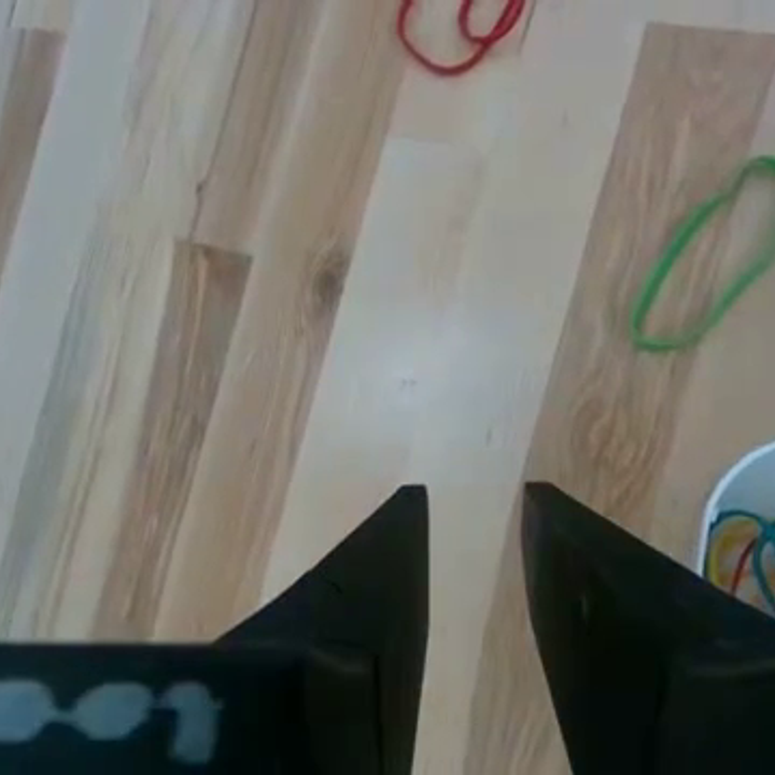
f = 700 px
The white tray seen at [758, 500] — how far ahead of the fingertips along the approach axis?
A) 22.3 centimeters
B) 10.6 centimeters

B

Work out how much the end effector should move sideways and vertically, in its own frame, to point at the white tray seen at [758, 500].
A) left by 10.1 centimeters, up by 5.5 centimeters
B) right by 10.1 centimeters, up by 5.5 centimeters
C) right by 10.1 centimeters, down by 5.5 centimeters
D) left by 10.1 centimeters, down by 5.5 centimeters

C

